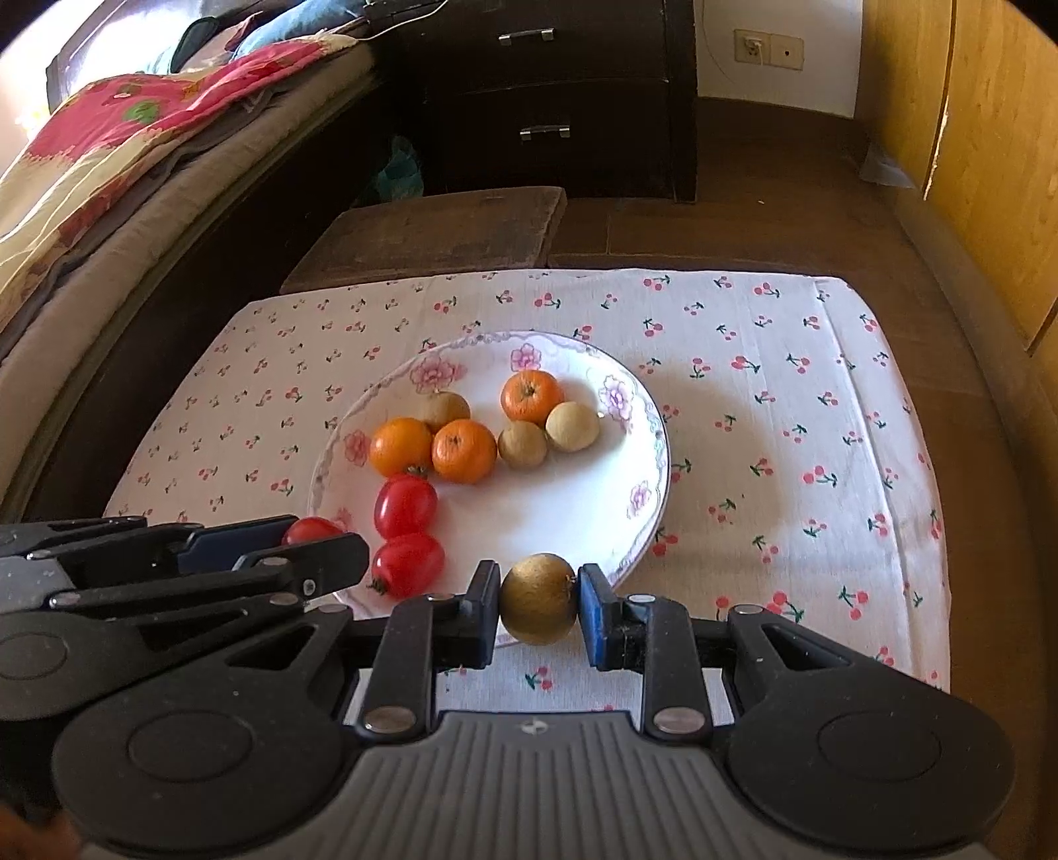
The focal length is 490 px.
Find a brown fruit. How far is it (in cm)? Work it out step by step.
Position in the image: (523, 446)
Edge pixels: (498, 444), (547, 444)
Size in pixels = 547 - 498 = 49 px
Physical size ≈ 2.5 cm
Distance from the camera = focal length × physical size / size in pixels = 490 × 2.5 / 49 = 25.0 cm
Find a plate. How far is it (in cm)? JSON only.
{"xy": [596, 503], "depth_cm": 24.5}
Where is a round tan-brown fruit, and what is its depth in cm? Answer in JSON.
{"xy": [537, 593], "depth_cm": 13.4}
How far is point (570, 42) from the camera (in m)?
0.607
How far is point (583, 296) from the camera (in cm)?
34.6
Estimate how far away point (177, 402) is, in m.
0.372
